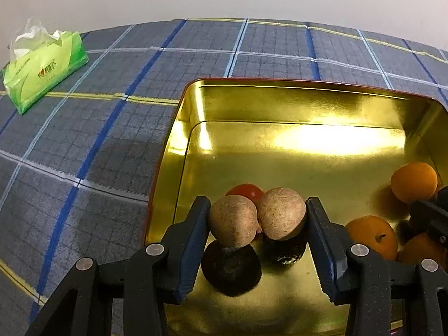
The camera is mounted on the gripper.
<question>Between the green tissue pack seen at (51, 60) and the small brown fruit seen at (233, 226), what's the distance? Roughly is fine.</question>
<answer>33 centimeters</answer>
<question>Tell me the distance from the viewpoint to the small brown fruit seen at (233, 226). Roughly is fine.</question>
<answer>10 centimeters</answer>
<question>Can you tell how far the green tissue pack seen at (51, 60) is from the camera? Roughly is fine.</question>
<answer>23 centimeters</answer>
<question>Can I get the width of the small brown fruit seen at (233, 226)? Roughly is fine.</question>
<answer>2 centimeters</answer>
